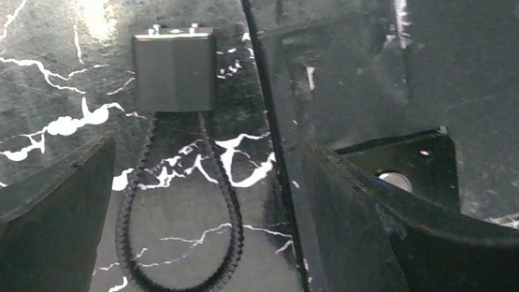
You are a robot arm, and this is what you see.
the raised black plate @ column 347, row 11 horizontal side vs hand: right
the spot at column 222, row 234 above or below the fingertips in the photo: below
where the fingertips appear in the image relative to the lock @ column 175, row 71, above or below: below
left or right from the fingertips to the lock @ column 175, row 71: left
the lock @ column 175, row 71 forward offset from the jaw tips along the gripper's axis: 28 mm
